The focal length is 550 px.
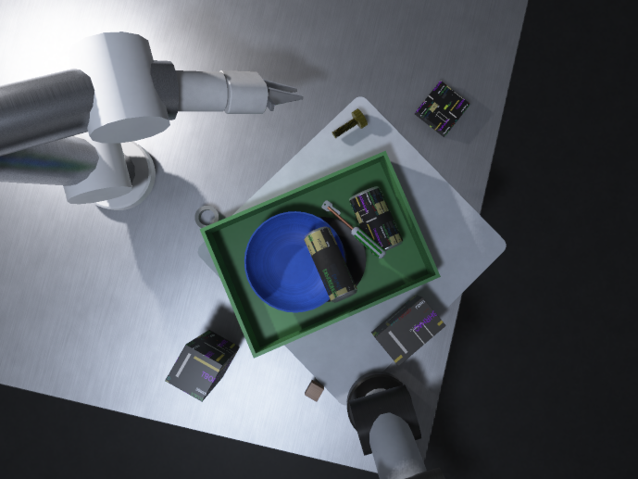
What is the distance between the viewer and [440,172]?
112.2cm

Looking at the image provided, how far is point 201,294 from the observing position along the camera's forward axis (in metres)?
1.114

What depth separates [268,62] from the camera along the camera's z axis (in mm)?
1132

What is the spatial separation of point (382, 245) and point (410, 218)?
0.075 metres

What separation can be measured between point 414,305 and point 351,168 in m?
0.283

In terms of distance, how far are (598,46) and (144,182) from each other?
61.08 inches

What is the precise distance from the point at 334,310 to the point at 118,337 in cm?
43.1

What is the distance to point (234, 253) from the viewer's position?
1113 mm

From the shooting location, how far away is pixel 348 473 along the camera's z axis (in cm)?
175.5

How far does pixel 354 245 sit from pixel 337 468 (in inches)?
37.92

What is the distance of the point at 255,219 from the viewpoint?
1115mm

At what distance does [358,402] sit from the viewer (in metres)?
0.978

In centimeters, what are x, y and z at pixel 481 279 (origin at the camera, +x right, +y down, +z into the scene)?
(52.6, 12.8, 177.6)

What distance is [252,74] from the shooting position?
0.858 metres

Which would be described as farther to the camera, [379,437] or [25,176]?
[379,437]

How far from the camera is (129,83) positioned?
73.3cm

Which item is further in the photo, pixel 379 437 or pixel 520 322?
pixel 520 322

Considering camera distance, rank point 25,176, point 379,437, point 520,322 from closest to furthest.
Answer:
1. point 25,176
2. point 379,437
3. point 520,322

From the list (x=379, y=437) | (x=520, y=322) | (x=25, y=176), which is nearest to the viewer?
(x=25, y=176)

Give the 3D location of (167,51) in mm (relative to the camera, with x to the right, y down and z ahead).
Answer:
(-309, -383, 1133)

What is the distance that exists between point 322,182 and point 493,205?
90.8 centimetres

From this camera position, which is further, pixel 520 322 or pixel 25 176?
pixel 520 322

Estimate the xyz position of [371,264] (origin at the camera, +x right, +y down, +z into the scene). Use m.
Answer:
(0.106, 0.050, 1.111)
